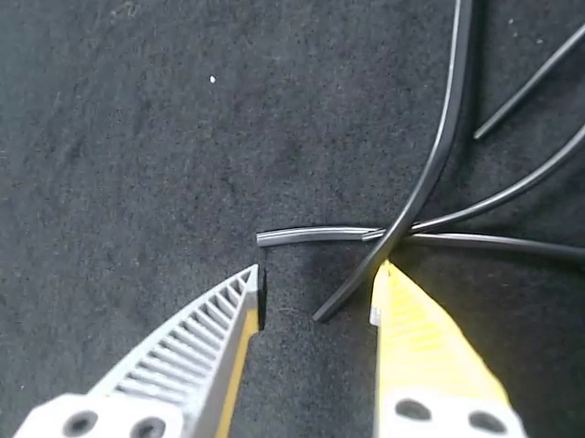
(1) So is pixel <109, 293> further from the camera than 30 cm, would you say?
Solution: no
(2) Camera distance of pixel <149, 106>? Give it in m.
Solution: 0.163 m.
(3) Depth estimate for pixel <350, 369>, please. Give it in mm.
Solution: Looks like 135 mm.
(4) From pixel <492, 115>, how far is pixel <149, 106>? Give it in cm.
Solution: It's about 12.2 cm.
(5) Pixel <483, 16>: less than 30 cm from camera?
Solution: yes
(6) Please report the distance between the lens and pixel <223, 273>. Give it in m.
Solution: Approximately 0.152 m.
